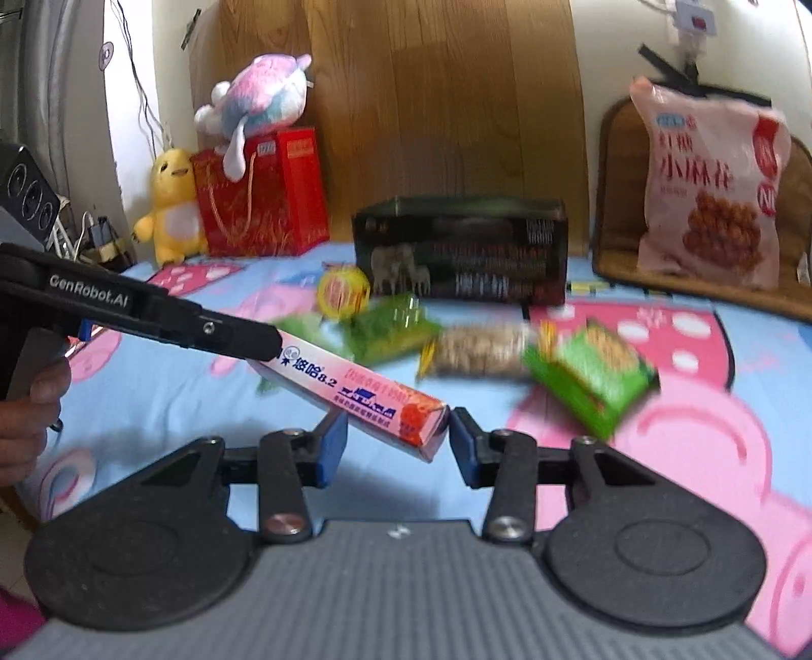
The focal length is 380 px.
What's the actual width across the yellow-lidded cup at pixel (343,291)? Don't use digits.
Five centimetres
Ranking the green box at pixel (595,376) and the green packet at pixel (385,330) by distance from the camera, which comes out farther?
The green packet
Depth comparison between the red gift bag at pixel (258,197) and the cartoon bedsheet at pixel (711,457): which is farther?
The red gift bag
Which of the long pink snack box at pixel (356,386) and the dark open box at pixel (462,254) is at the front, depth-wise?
The long pink snack box
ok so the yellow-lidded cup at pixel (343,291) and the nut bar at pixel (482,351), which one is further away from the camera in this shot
The yellow-lidded cup
